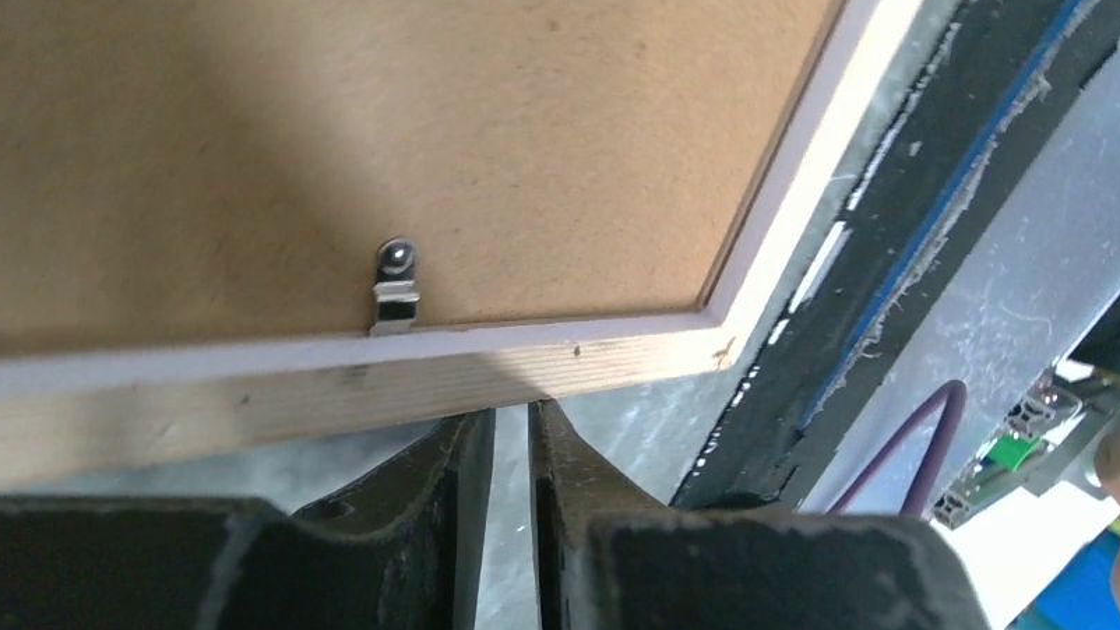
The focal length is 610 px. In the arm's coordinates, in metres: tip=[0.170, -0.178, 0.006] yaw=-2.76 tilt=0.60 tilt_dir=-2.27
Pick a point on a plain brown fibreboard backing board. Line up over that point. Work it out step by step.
Plain brown fibreboard backing board: at (205, 134)
Going straight down, the gripper lands at: (507, 394)
Offset right in the picture: about -0.048 m
Offset up in the picture: about 0.073 m
Picture right, in the arm's axes = (cos(yaw), sin(yaw)) = (cos(-2.76), sin(-2.76)) = (-0.928, -0.372)
Picture up, in the arm's axes = (-sin(yaw), cos(yaw)) = (0.372, -0.928)
Move = offset right * picture right + offset up * picture up = -0.048 * (-0.928, -0.372) + 0.073 * (0.372, -0.928) = (0.072, -0.050) m
Goal = tip + move = (0.170, -0.178) + (0.072, -0.050) = (0.242, -0.228) m
Distance to move = sqrt(0.072^2 + (-0.050)^2) = 0.088 m
Lined up before moving (within 0.02 m)? 0.088 >= 0.02, so no
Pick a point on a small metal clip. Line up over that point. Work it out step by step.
Small metal clip: at (395, 292)
Going straight down, the gripper lands at: (507, 394)
Offset right in the picture: about -0.025 m
Offset up in the picture: about 0.039 m
Picture right, in the arm's axes = (cos(yaw), sin(yaw)) = (cos(-2.76), sin(-2.76)) = (-0.928, -0.372)
Picture up, in the arm's axes = (-sin(yaw), cos(yaw)) = (0.372, -0.928)
Move = offset right * picture right + offset up * picture up = -0.025 * (-0.928, -0.372) + 0.039 * (0.372, -0.928) = (0.038, -0.027) m
Goal = tip + move = (0.170, -0.178) + (0.038, -0.027) = (0.208, -0.205) m
Distance to move = sqrt(0.038^2 + (-0.027)^2) = 0.047 m
Lined up before moving (within 0.02 m)? 0.047 >= 0.02, so no
